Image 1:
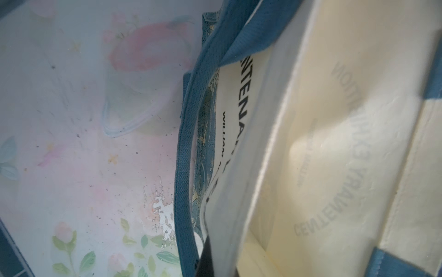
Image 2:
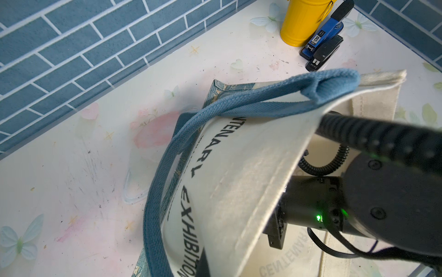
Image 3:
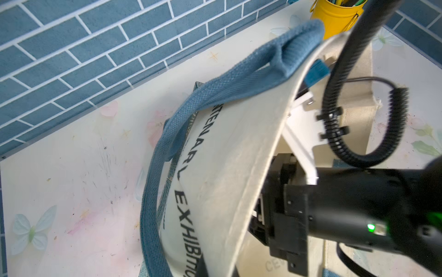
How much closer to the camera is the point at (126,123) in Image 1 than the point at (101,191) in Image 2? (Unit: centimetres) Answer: 4.8
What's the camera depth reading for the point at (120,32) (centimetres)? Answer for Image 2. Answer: 38.3
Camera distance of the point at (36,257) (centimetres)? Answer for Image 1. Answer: 34.4
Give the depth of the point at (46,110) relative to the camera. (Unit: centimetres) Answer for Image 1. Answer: 31.9
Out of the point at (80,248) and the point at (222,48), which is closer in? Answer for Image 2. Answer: point at (80,248)
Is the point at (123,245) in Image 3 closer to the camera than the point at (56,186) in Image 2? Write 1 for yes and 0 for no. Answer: 1
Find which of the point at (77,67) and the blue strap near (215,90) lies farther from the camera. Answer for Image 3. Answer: point at (77,67)
